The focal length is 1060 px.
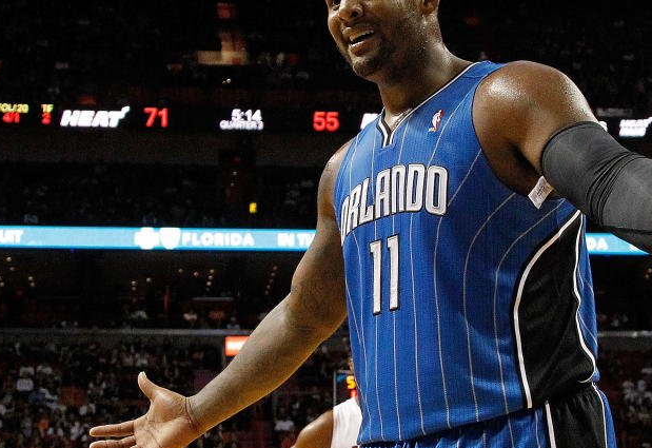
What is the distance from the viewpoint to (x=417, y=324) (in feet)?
7.31

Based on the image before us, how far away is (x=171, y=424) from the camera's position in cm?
276

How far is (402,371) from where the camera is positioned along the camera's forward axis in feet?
7.35

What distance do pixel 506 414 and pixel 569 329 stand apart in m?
0.23

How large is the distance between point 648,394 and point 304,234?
9.07 meters

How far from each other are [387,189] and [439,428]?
0.55 m

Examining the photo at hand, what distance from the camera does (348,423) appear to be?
5833mm

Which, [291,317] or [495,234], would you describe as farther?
[291,317]

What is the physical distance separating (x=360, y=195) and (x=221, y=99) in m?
26.9

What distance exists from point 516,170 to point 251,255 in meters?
27.7

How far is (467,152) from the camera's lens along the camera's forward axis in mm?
2229

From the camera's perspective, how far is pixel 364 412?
7.87 feet

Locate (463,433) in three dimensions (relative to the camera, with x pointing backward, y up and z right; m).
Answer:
(-2.13, -0.42, 0.28)

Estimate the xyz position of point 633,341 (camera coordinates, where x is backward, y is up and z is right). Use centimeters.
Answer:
(-2855, -315, 829)

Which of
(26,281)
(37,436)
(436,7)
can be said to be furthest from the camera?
(26,281)

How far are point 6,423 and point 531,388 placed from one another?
2006cm

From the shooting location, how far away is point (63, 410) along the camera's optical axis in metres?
21.4

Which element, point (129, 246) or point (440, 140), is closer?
point (440, 140)

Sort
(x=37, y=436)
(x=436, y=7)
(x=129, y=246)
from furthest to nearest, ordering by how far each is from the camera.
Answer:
1. (x=129, y=246)
2. (x=37, y=436)
3. (x=436, y=7)

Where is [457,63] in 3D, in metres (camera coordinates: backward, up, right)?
(-2.56, 0.39, 0.32)

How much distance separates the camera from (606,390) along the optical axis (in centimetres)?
2393

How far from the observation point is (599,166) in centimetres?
187

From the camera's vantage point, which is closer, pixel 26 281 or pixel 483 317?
pixel 483 317
